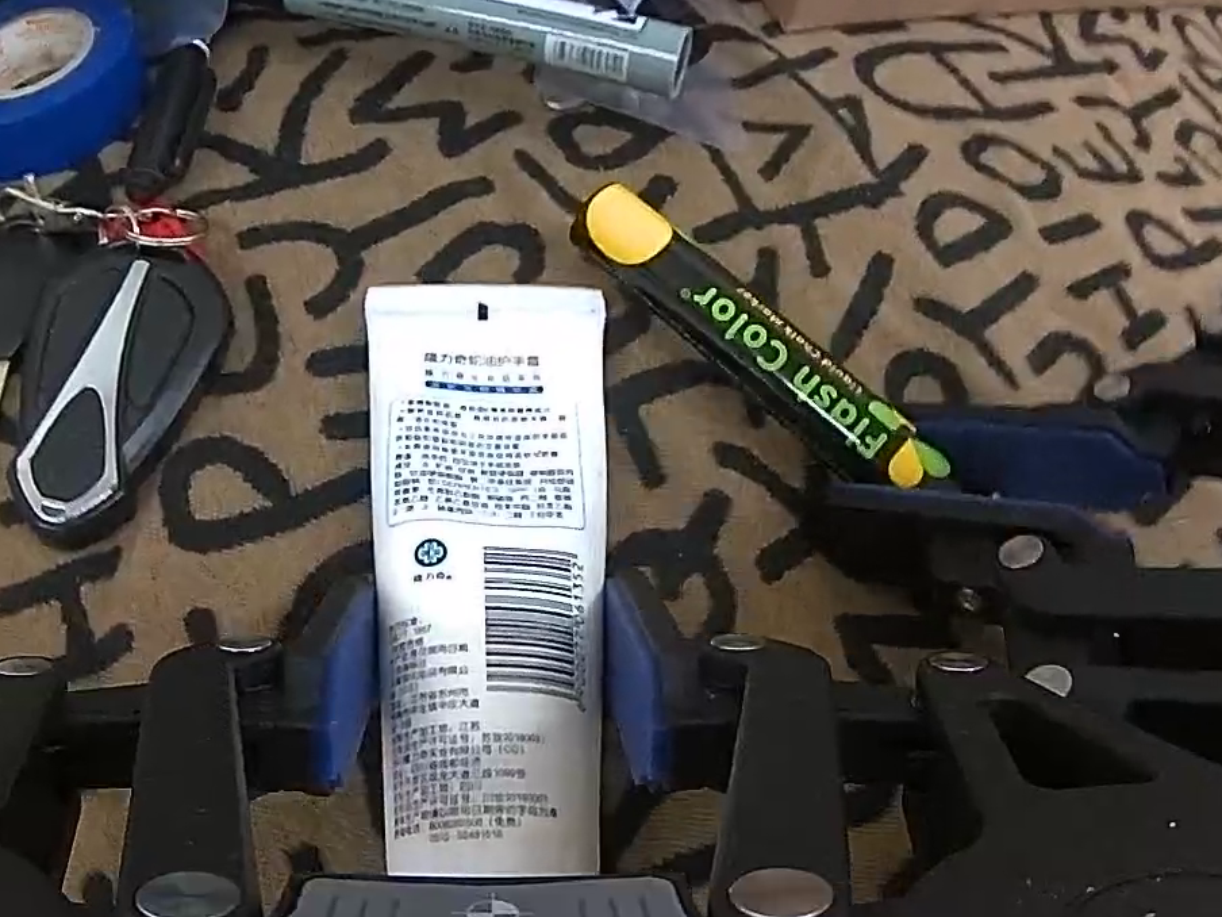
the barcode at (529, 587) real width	1.4 cm
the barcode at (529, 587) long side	2.1 cm
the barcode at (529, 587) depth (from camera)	14.5 cm
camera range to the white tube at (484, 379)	16.2 cm
